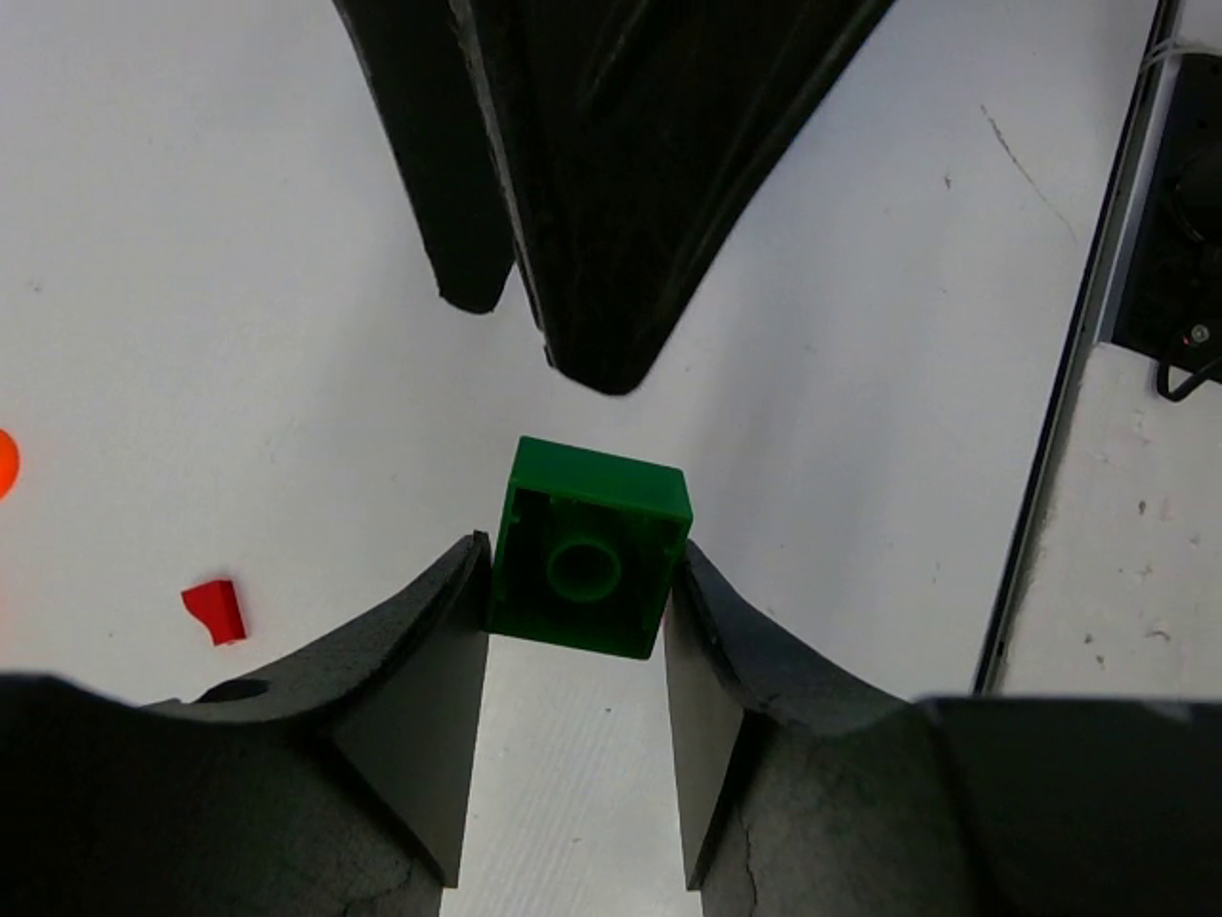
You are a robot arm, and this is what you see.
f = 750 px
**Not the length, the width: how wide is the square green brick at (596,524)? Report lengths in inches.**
The square green brick at (596,524): about 1.2 inches.

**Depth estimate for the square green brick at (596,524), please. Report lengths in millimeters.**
I'd estimate 129 millimeters.

